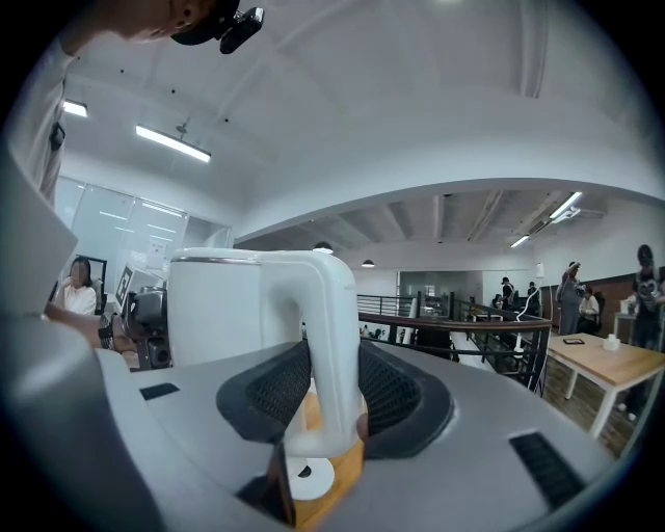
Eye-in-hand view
Input: Roughly how far is the spot at pixel <447, 258> from the spot at pixel <236, 171> in the actual scene, in metres?
Output: approximately 7.58 m
Input: Roughly how far is the spot at pixel <237, 196> from the spot at pixel <450, 169> in the actual scene, in metres?
Output: approximately 4.04 m
Input: Roughly how far is the spot at pixel <466, 289> from the spot at pixel <401, 145> in the actual scene, in metres?
Output: approximately 6.23 m
Input: How much extra distance from the camera does the spot at pixel <450, 169> have compared with the spot at pixel <471, 327>, in metres?
Output: approximately 0.20 m
Input: How far away from the viewer does the spot at pixel <447, 258> sit, in metres?
Output: approximately 5.57 m
